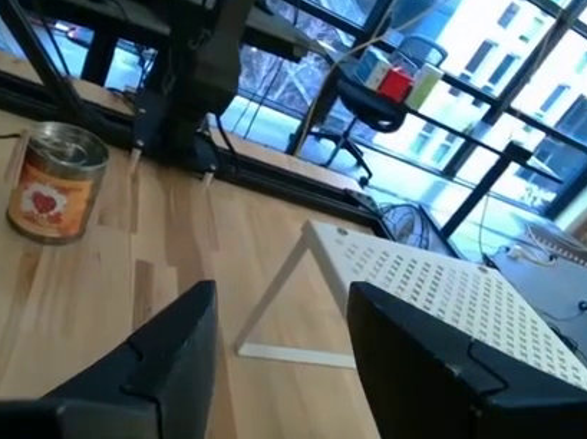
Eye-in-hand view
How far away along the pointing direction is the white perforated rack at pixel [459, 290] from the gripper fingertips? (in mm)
Around 245 mm to go.

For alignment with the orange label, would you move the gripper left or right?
Left.

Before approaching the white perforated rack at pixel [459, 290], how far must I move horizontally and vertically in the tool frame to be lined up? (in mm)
The gripper should go 166 mm to the right and 137 mm down.

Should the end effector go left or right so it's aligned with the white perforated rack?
From what I can see, right.

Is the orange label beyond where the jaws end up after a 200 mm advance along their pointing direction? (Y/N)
Y

